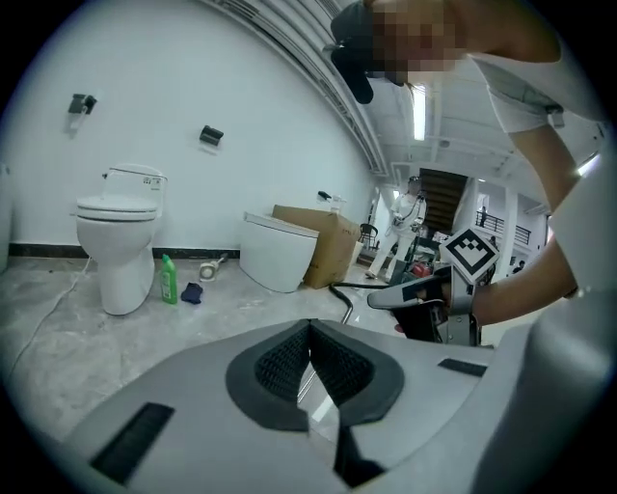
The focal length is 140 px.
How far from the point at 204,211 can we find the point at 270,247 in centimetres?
74.0

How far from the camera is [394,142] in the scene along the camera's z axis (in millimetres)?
2656

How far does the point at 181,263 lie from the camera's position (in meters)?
0.960

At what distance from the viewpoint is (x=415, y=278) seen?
961mm

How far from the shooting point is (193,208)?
1.022 m

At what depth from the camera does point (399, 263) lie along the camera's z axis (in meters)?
1.266

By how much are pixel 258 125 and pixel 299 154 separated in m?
0.653

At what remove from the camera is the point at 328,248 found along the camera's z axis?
1.180 m

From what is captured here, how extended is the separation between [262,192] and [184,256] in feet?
3.284

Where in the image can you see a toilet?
[120, 231]

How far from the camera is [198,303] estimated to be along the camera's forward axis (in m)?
0.622

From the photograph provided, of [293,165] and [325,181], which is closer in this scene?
[293,165]

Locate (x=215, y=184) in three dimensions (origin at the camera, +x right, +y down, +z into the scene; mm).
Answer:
(-827, -558, 1103)

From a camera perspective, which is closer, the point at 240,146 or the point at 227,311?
the point at 227,311

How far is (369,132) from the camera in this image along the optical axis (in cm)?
224.4

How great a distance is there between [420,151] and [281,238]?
157.38 inches

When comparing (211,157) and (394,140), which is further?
(394,140)

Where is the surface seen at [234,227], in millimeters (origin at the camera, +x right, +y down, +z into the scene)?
(-751, -209, 1375)
